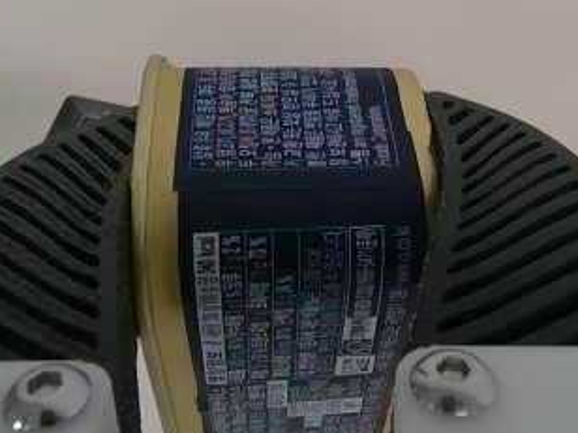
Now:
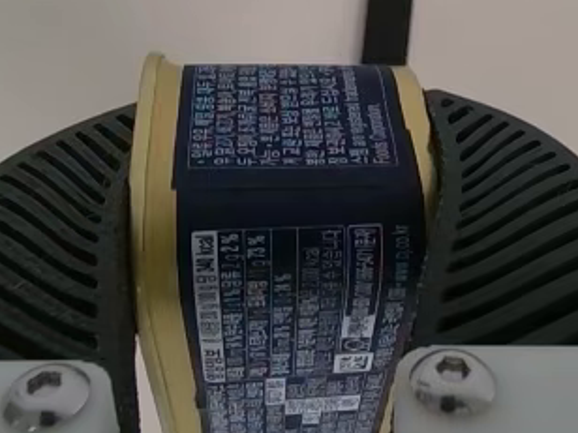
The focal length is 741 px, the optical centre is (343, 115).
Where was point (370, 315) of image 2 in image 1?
moved
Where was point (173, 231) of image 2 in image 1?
moved
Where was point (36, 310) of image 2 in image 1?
on the gripper
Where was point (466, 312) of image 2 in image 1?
on the gripper
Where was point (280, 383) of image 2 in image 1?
moved
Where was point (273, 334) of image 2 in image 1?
moved
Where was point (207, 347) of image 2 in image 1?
moved
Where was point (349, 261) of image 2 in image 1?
moved
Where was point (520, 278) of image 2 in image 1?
on the gripper
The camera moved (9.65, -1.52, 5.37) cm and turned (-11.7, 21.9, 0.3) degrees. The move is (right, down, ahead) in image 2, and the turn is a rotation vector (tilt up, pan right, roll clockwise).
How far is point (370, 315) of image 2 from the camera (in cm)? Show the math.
In image 1: it moved, so can't triangulate
Depth by eye ≈ 10.9 cm
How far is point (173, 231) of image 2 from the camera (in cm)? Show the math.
In image 1: it moved, so can't triangulate
Depth by eye ≈ 10.0 cm
